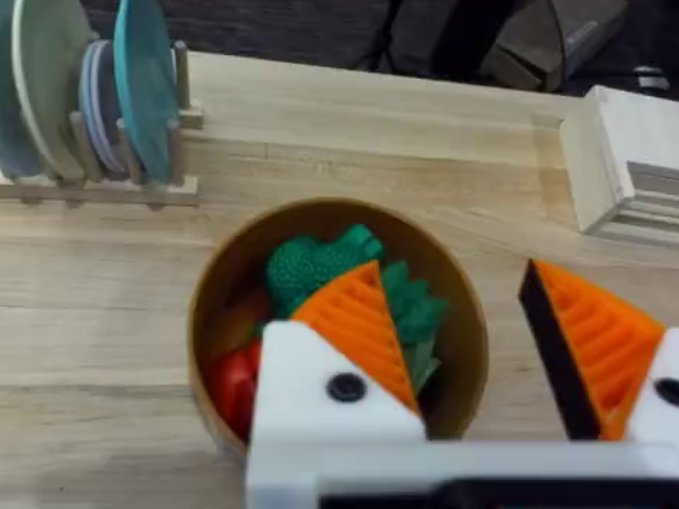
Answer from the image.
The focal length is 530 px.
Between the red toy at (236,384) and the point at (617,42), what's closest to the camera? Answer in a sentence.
Between the red toy at (236,384) and the point at (617,42), the one that comes first in depth is the red toy at (236,384).

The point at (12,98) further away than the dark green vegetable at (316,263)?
Yes

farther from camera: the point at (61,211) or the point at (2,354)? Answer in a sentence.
Ranking the point at (61,211) and the point at (2,354) by depth, the farther comes out as the point at (61,211).

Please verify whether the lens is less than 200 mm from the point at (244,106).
No

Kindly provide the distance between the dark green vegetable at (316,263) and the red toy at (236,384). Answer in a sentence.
From the dark green vegetable at (316,263) to the red toy at (236,384) it is 72 mm.

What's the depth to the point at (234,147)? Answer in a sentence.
The point at (234,147) lies at roughly 395 mm from the camera.

